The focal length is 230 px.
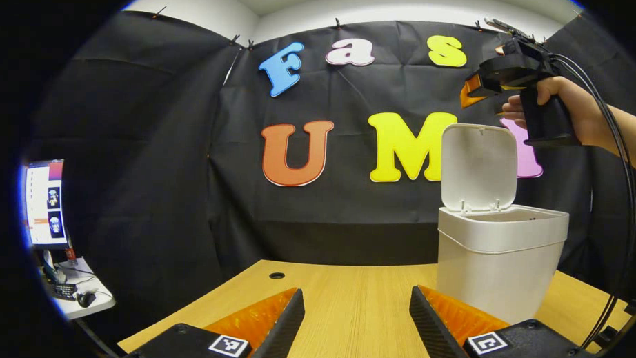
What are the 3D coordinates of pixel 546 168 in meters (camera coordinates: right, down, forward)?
(0.887, -0.085, 0.517)

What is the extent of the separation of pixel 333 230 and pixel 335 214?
0.217 ft

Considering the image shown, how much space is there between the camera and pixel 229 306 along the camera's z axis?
0.418 m

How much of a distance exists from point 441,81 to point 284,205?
0.852m

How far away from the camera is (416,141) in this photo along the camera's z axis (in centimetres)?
72.5

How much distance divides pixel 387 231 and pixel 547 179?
0.727m

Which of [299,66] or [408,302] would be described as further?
[299,66]

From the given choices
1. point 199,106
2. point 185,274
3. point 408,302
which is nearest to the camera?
point 408,302

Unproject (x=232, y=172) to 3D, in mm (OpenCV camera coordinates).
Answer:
(-352, -38, 854)

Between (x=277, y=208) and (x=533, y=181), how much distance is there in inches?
39.46

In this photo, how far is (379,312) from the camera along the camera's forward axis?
0.383 metres

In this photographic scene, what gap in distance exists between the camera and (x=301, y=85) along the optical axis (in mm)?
876

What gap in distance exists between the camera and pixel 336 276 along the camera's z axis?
0.618m

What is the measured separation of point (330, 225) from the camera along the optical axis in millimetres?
745

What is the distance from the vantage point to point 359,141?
30.93 inches

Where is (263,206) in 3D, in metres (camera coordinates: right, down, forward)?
(-0.207, 0.113, 0.813)

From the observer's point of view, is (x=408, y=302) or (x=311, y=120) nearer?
(x=408, y=302)

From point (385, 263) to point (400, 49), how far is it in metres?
1.037

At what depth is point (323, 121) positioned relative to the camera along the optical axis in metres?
0.827

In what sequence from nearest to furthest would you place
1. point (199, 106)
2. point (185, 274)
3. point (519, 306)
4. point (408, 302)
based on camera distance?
point (519, 306), point (408, 302), point (185, 274), point (199, 106)

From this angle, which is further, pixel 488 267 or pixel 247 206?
pixel 247 206

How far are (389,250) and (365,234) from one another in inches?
4.18

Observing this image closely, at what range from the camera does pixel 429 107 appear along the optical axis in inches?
28.80
